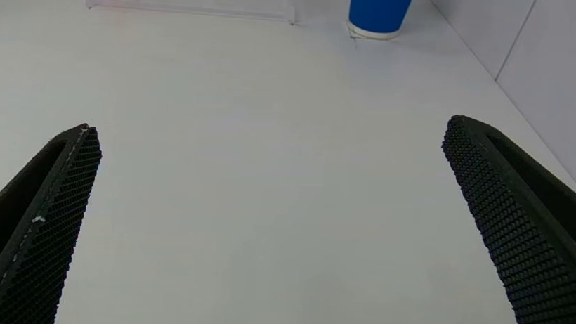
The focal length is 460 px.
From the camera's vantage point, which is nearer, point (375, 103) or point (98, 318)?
point (98, 318)

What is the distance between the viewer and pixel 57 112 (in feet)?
1.111

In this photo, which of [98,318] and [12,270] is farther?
[98,318]

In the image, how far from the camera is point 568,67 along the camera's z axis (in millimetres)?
382

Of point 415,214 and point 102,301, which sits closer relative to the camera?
point 102,301

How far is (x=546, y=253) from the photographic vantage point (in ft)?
0.292

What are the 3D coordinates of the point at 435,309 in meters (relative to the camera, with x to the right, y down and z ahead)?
(0.078, 0.079, 0.258)

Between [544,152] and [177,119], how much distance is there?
0.977 feet

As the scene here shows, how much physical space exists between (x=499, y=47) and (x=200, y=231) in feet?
1.202

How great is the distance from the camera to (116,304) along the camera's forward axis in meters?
0.226

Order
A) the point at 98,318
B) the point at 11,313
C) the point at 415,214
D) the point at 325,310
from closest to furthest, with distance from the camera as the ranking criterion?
the point at 11,313 → the point at 98,318 → the point at 325,310 → the point at 415,214

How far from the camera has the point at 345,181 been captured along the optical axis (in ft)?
1.074

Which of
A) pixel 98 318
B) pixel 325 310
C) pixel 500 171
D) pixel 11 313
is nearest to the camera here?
pixel 11 313

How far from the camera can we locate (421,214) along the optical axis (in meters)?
0.314

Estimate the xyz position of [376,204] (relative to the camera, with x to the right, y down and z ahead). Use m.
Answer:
(0.058, 0.028, 0.314)

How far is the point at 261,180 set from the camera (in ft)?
1.034

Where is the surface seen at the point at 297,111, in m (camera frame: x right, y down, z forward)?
(0.007, -0.042, 0.386)

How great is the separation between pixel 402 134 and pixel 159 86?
0.208 meters

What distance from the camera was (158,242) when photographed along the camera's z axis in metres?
0.261

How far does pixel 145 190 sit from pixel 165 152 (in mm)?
41

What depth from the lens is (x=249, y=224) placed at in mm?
283

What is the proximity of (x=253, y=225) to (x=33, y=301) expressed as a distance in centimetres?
20.5

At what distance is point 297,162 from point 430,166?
102 millimetres
